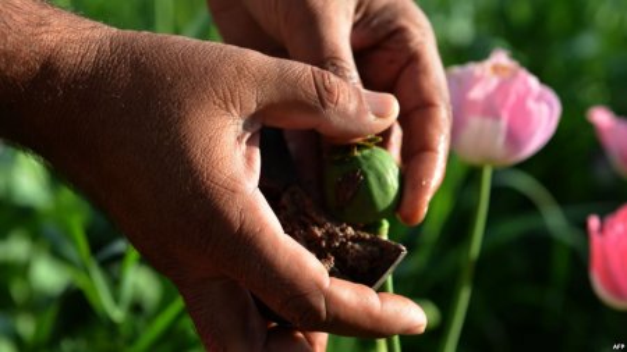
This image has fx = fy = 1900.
Edge to edge, the green poppy seed pod at <361, 184> spans 3.6 centimeters.
The real width of the small blade is roughly 5.0 centimeters.
